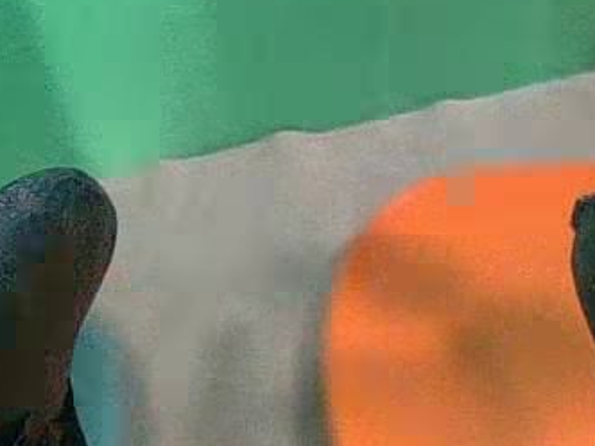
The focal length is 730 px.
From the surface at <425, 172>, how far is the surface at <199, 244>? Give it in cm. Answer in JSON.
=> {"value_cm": 11.2}
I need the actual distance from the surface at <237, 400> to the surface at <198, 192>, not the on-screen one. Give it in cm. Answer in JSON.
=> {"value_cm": 12.6}
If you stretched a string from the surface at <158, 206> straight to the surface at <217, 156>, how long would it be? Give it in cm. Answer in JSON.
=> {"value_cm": 4.4}
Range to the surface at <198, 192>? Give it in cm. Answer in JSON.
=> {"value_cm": 36.0}
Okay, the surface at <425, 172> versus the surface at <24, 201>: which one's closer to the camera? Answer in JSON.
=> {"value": "surface at <24, 201>"}
